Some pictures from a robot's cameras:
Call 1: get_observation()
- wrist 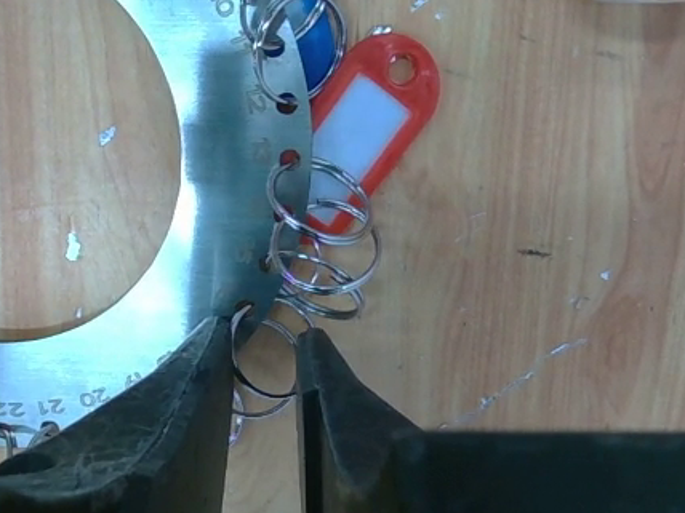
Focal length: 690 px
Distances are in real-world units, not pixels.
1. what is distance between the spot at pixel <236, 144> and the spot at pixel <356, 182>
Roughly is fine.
1 inch
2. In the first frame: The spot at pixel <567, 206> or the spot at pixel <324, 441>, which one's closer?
The spot at pixel <324, 441>
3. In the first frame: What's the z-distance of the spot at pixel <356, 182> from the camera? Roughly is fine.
6 inches
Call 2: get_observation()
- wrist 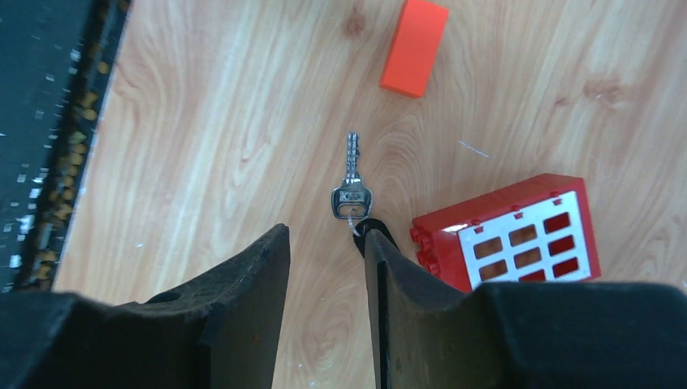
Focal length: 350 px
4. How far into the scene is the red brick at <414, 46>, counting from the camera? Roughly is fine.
8 inches
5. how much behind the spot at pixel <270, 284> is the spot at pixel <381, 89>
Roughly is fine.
4 inches
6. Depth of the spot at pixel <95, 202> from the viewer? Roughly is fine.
8 inches
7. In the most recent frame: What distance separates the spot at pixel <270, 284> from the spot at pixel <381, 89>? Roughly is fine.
6 inches
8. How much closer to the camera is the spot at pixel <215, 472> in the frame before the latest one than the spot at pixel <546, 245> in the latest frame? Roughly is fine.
3 inches
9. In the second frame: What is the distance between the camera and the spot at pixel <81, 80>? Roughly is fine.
7 inches
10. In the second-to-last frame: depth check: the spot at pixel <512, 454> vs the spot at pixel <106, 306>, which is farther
The spot at pixel <106, 306>
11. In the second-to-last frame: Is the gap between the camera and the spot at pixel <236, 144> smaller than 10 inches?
Yes
